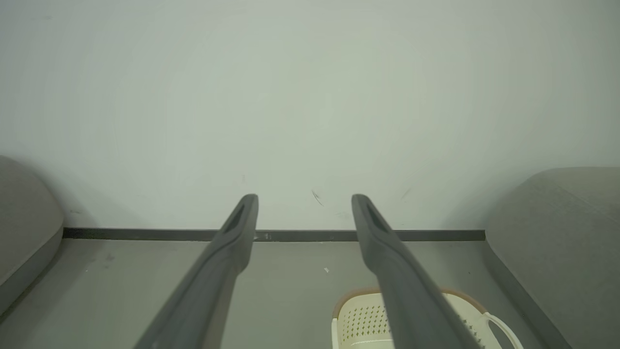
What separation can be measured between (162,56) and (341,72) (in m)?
0.378

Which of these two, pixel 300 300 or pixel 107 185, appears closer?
pixel 300 300

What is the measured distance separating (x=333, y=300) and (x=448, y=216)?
16.55 inches

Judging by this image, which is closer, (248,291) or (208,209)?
(248,291)

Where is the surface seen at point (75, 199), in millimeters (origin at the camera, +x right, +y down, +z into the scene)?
(-709, 99, 674)

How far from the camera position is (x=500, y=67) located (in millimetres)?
479

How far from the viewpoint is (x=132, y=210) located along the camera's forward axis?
2.290 feet

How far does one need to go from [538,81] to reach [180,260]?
3.261ft

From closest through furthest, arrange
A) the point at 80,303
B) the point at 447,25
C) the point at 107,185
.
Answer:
the point at 447,25 < the point at 80,303 < the point at 107,185

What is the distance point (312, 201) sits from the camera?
0.675m

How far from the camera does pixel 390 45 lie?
46.6 cm

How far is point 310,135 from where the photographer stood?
0.571 m

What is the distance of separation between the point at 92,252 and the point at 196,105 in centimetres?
55.7

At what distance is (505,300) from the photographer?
56.5 centimetres

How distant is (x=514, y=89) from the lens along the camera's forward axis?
502 millimetres

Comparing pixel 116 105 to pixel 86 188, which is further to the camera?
pixel 86 188

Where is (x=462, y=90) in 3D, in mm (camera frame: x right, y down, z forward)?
(335, -169, 507)

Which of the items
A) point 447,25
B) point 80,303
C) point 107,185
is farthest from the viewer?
point 107,185

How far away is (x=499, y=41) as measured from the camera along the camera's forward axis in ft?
1.484

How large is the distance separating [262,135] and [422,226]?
1.796 feet

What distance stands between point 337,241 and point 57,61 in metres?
0.836

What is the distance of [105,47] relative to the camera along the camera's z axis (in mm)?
468

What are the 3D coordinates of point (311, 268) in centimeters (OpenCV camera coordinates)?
(0.4, 27.9, 64.9)
